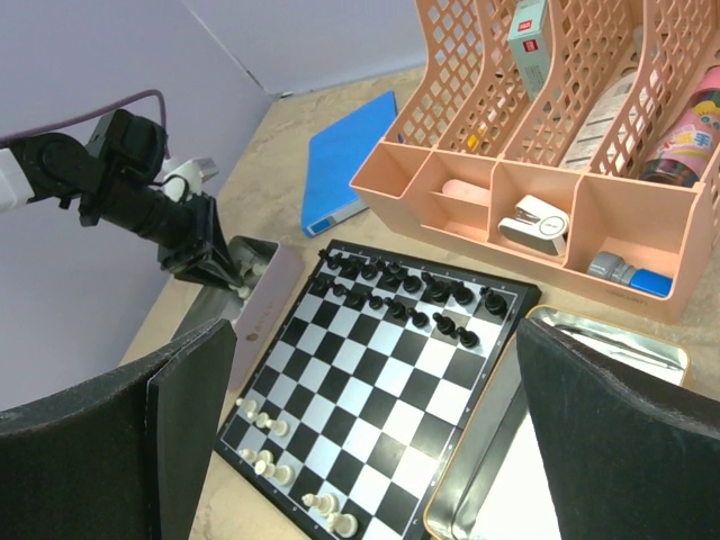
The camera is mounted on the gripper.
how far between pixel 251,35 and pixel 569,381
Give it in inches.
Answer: ~36.2in
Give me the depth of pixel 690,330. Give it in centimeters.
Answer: That's 34.8cm.
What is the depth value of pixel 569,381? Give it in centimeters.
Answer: Maybe 10.7cm.
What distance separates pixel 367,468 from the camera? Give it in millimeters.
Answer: About 425mm from the camera.
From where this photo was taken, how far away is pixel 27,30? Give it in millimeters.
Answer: It's 703mm away.
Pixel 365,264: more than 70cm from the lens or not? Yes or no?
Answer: no
